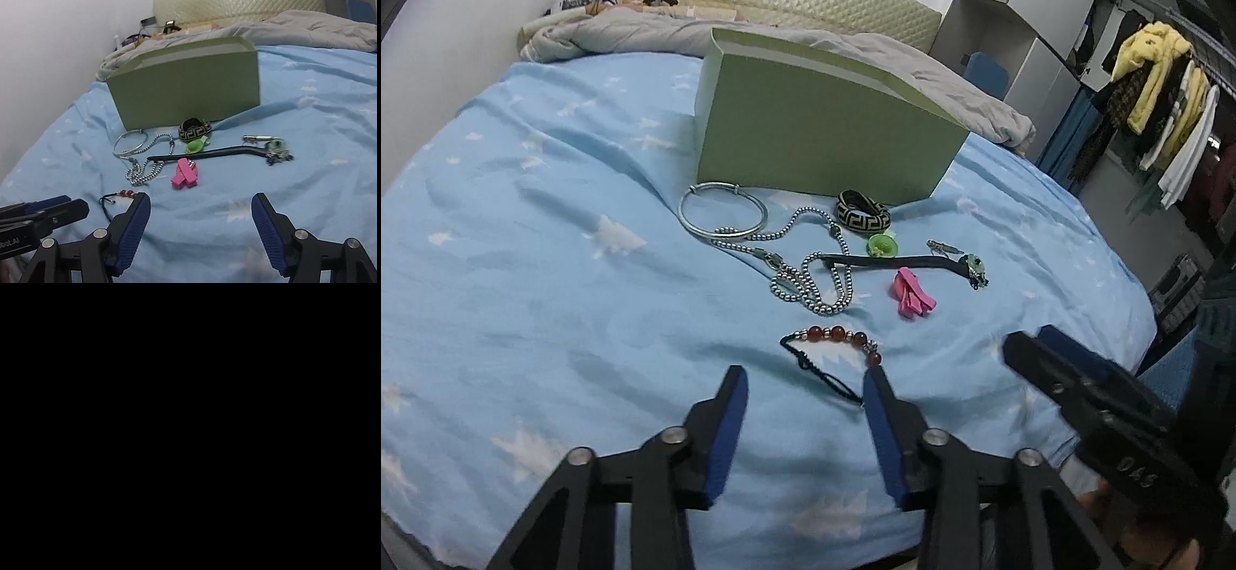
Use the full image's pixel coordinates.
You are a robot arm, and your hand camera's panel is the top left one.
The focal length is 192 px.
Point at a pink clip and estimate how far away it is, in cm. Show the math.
Pixel: (184, 176)
Endpoints: (184, 158), (184, 186)
Size in pixels = 186 - 158 = 28 px
Physical size ≈ 3.1 cm
Depth = focal length · physical size / size in pixels = 192 · 3.1 / 28 = 21.3 cm
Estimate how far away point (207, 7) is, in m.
1.466
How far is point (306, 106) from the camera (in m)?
0.282
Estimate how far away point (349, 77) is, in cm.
34.3
